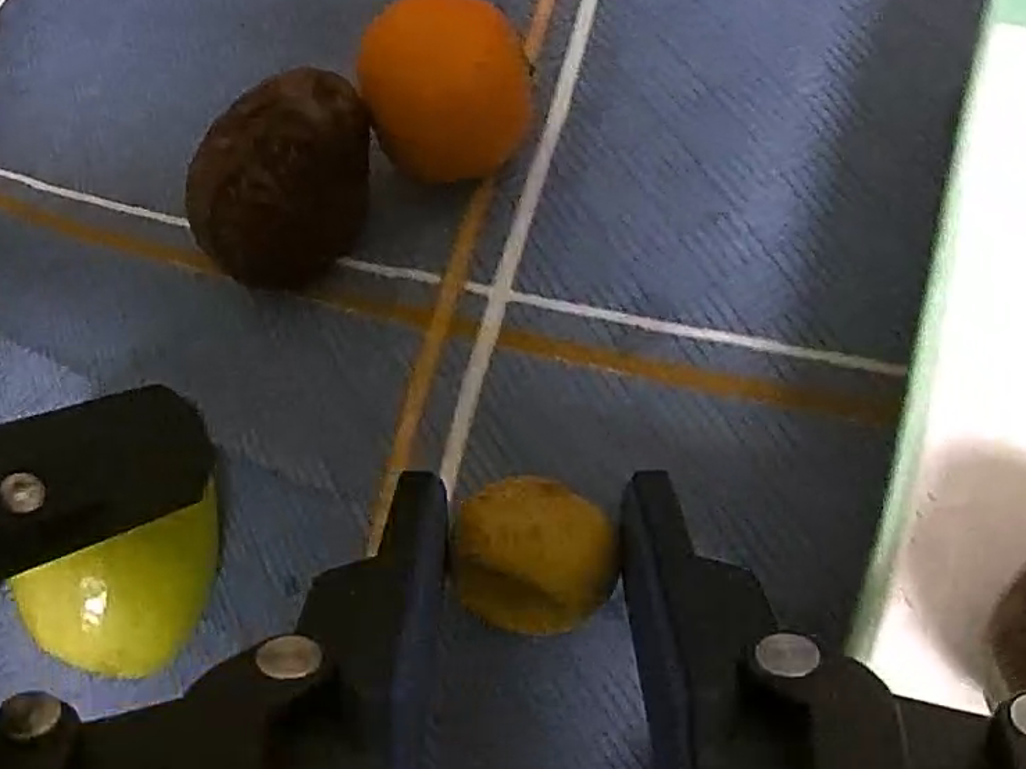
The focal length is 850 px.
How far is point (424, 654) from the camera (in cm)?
8.7
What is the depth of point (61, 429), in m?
0.107
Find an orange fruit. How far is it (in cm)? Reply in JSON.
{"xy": [446, 90], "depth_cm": 14.1}
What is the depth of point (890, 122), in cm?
14.3
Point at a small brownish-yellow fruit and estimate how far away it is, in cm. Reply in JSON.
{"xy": [531, 548], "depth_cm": 10.7}
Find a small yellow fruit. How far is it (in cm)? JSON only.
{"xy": [114, 605], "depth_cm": 12.1}
